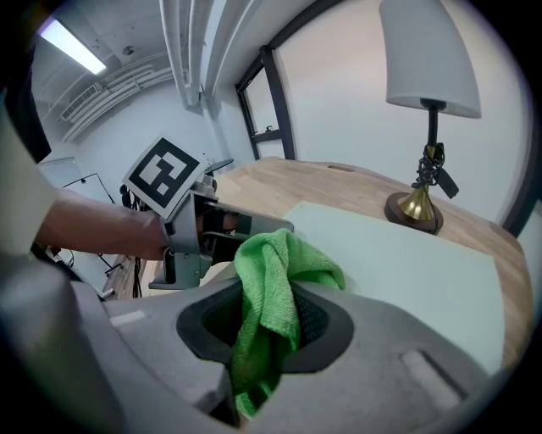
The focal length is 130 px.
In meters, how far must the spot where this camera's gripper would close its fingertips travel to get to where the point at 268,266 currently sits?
0.024

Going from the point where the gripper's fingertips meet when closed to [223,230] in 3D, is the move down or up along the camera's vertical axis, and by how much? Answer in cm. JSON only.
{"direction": "up", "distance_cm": 3.8}

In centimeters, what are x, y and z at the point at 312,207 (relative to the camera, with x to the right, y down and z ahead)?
(7.1, -1.3, 20.0)

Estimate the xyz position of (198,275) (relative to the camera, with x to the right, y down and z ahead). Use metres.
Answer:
(-0.076, 0.065, 0.121)

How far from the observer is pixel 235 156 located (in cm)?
213.6

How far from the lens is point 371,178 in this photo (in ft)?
1.106

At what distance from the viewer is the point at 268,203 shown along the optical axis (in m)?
0.360

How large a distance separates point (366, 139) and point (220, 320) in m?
0.942

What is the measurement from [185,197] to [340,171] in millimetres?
499

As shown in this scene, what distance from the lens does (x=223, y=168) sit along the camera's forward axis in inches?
91.98

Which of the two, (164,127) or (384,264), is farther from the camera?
(164,127)

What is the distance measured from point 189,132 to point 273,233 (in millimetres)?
3064

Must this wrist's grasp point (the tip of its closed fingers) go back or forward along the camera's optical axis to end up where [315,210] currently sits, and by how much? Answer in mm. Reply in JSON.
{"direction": "forward", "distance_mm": 85}

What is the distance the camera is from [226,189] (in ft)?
1.826

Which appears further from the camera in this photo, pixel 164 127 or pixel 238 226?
pixel 164 127

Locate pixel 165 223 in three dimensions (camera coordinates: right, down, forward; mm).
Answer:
(-83, 7, 87)

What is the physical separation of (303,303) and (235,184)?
0.584m

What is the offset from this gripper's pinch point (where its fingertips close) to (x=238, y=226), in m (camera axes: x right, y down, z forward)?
(-0.023, -0.042, 0.016)

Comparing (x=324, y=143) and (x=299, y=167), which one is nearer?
(x=299, y=167)

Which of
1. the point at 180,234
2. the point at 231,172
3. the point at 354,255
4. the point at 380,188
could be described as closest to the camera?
the point at 180,234

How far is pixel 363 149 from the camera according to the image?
62.8cm

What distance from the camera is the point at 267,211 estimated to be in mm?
329

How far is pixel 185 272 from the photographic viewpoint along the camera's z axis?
11.3 centimetres

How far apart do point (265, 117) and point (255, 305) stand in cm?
177.4

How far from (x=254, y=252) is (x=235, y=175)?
69.7cm

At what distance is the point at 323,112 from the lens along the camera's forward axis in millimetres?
724

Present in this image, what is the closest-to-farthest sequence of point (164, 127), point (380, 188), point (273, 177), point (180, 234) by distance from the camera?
1. point (180, 234)
2. point (380, 188)
3. point (273, 177)
4. point (164, 127)
